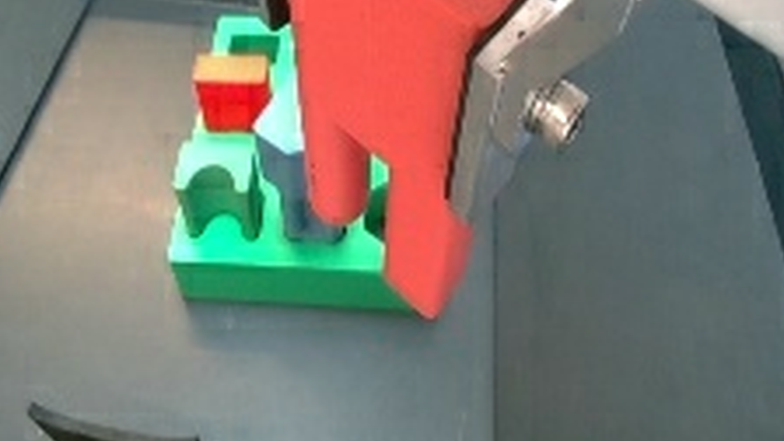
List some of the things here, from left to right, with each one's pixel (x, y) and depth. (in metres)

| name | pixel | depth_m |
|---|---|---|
| green puzzle board | [222, 264] | 0.451 |
| red wooden block | [232, 92] | 0.481 |
| blue block | [278, 131] | 0.379 |

